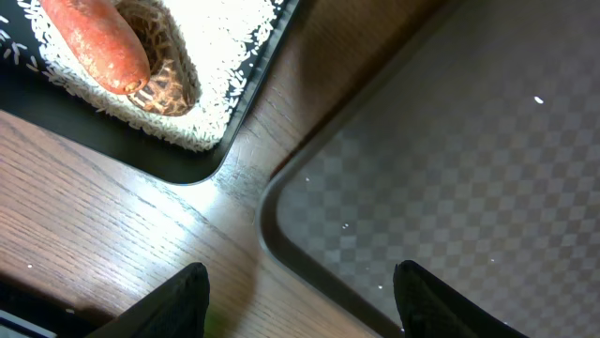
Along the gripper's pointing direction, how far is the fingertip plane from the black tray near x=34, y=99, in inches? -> 3.9in
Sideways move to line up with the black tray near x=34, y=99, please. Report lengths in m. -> left 0.150m
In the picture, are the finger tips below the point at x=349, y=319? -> no
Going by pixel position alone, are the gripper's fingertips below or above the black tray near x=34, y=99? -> below
